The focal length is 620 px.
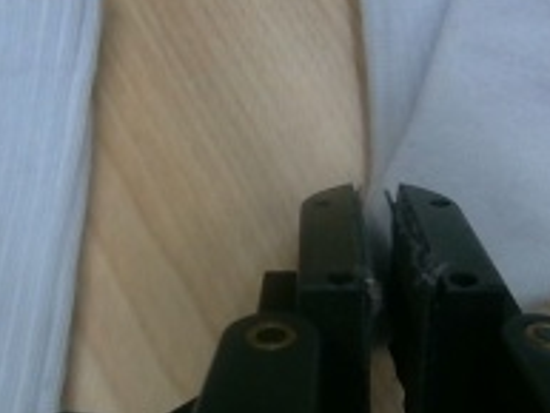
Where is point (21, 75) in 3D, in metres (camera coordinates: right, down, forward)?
(-0.047, -0.024, 0.117)

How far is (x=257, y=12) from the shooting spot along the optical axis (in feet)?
0.418

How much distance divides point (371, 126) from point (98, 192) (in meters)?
0.051

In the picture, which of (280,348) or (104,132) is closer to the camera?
(280,348)

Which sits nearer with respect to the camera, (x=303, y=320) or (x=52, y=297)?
(x=303, y=320)

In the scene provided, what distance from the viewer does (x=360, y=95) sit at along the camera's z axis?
0.122 metres

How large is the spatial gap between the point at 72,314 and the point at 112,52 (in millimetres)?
51

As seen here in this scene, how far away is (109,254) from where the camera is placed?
0.111 metres

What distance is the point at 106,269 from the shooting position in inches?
4.35

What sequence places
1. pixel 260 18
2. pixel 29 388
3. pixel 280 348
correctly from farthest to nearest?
pixel 260 18, pixel 29 388, pixel 280 348

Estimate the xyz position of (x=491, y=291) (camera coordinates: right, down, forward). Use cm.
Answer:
(2.6, 1.0, 7.2)

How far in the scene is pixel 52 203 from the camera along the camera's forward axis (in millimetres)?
111

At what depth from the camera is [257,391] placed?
63 millimetres

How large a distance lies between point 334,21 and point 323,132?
0.083 feet

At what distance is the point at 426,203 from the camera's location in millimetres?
92

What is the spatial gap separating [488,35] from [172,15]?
2.42 inches

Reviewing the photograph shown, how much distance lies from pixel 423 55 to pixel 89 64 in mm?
62

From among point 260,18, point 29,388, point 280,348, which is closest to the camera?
point 280,348

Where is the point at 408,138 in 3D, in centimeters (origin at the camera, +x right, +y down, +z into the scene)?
(2.3, -1.2, 10.4)

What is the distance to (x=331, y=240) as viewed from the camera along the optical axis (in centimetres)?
8.5

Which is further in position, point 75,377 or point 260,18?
point 260,18

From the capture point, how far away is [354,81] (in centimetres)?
12.5

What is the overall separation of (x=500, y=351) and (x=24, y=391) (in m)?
0.075
